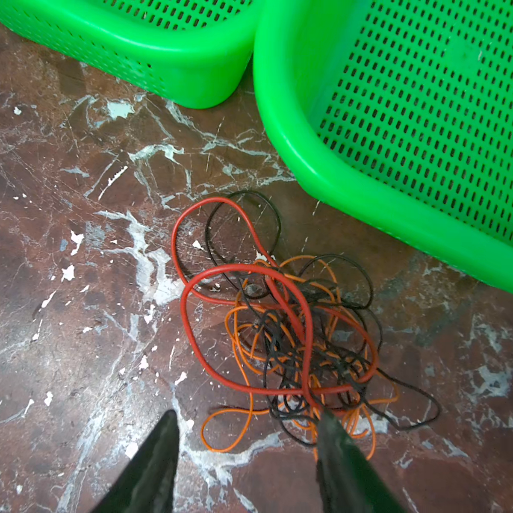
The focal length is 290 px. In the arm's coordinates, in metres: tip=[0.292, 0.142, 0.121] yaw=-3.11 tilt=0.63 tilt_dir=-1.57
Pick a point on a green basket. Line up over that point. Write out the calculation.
Green basket: at (470, 122)
Spot straight below the gripper: (238, 360)
Error right in the image ≈ 0.180 m
Error up in the image ≈ 0.169 m
Image right, in the arm's axes = (cos(yaw), sin(yaw)) = (cos(-3.11), sin(-3.11)) = (-1.000, -0.032)
Image up, in the arm's axes = (-sin(yaw), cos(yaw)) = (0.032, -1.000)
Move = error right · image right + error up · image up = 0.180 · (-1.000, -0.032) + 0.169 · (0.032, -1.000) = (-0.175, -0.175) m
Goal = tip + move = (0.292, 0.142) + (-0.175, -0.175) = (0.117, -0.033) m
Distance to move = √((-0.175)² + (-0.175)²) = 0.247 m
Already lined up (within 0.02 m)? 0.247 ≥ 0.02, so no
